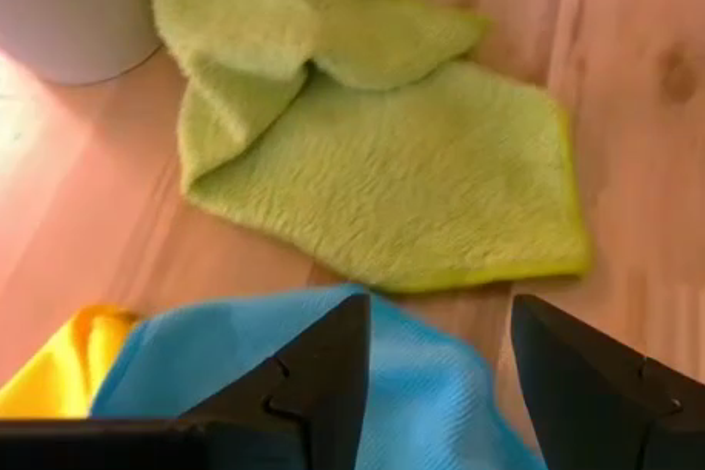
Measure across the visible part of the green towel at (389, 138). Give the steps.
Actual size ≈ 19.0 cm
Opposite edges: (182, 68), (577, 203)
Size in pixels = sqrt((577 - 182)^2 + (203 - 68)^2) = 417 px
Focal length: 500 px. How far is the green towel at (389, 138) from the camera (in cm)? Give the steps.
Depth = focal length * actual size / size in pixels = 500 * 19.0 / 417 = 22.8 cm
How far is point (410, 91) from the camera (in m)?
0.246
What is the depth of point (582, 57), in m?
0.259
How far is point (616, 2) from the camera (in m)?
0.273
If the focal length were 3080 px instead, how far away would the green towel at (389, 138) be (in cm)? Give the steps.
Depth = focal length * actual size / size in pixels = 3080 * 19.0 / 417 = 140.3 cm
